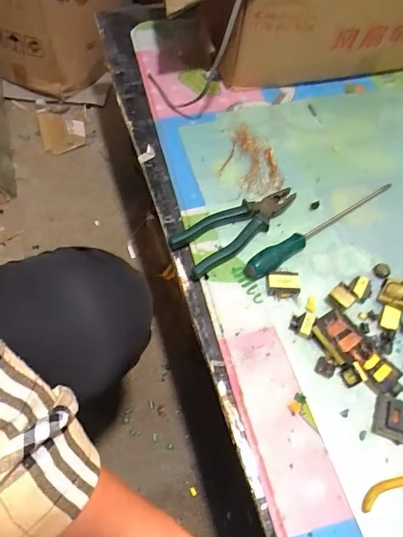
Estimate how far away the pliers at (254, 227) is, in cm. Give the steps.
Edges: (192, 268), (293, 201)
Real span across the line of sight ≈ 17.2 cm
Span in pixels = √((293 − 192)² + (268 − 201)²) = 121 px
Focal length ≈ 380 px
Distance from the camera = focal length × real span ÷ span in pixels = 380 × 17.2 ÷ 121 = 54.0 cm
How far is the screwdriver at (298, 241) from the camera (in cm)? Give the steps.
Edges: (245, 273), (391, 185)
Real span across the line of sight ≈ 24.5 cm
Span in pixels = √((391 − 245)² + (273 − 185)²) = 170 px
Distance from the camera = focal length × real span ÷ span in pixels = 380 × 24.5 ÷ 170 = 54.8 cm
